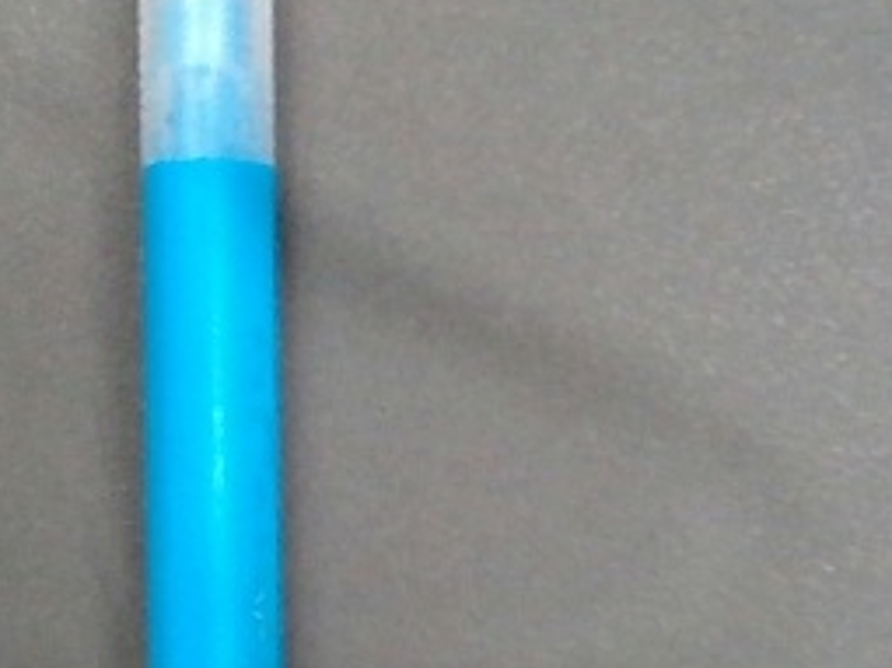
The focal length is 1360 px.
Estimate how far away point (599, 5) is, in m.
0.159
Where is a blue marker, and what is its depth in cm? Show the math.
Position in the image: (211, 414)
Edge pixels: (145, 430), (281, 429)
Size in the image = √((281 − 145)² + (430 − 429)²) = 136 px
True size ≈ 1.5 cm
Depth = focal length × true size ÷ size in the image = 1360 × 1.5 ÷ 136 = 15.0 cm
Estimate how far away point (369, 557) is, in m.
0.162
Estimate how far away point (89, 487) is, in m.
0.162
